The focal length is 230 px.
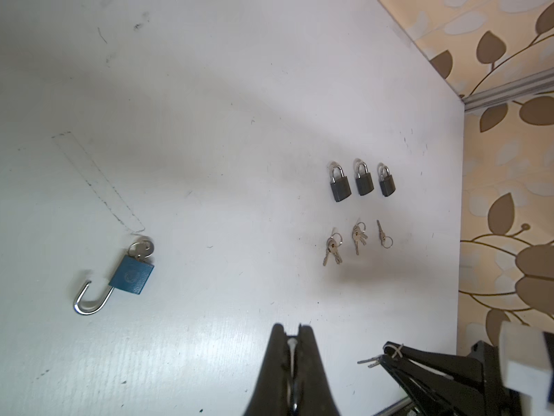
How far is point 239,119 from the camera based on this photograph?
0.27m

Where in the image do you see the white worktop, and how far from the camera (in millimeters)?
(214, 144), 256 millimeters

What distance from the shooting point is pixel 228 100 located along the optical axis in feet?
0.87

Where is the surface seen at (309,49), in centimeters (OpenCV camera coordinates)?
(4.7, -21.4, 33.3)

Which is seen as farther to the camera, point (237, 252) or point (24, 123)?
point (237, 252)

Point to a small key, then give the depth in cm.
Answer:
(141, 248), 21.6 cm

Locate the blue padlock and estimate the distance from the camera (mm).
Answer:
(131, 276), 206 mm

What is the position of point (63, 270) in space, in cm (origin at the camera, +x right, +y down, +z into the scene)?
(-16.4, 4.5, 19.2)

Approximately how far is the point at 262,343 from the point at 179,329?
0.10 metres

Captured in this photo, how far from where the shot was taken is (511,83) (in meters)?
0.59

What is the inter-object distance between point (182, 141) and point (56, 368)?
0.647 feet

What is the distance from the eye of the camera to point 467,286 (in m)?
0.64

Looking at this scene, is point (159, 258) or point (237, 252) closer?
point (159, 258)

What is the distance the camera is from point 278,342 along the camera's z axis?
82mm

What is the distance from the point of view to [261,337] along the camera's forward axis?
280mm

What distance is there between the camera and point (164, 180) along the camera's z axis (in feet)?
0.76

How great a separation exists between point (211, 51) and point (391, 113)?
35.4 cm

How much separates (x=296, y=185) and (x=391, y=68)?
1.115 feet

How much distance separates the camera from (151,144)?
0.23m

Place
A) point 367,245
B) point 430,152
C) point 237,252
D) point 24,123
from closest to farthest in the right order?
point 24,123
point 237,252
point 367,245
point 430,152
